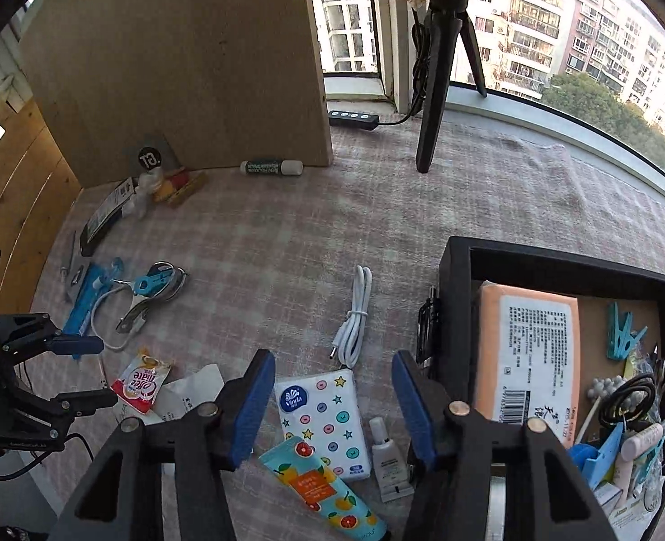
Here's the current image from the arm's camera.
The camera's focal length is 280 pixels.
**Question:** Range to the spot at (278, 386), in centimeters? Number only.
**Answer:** 17.2

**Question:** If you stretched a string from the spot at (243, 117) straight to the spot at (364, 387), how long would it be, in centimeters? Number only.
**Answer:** 26.8

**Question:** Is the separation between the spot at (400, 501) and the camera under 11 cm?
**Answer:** No.

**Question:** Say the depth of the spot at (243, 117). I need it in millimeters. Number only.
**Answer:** 240

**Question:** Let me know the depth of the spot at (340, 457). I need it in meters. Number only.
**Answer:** 0.143

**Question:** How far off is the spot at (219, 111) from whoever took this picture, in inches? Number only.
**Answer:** 9.3

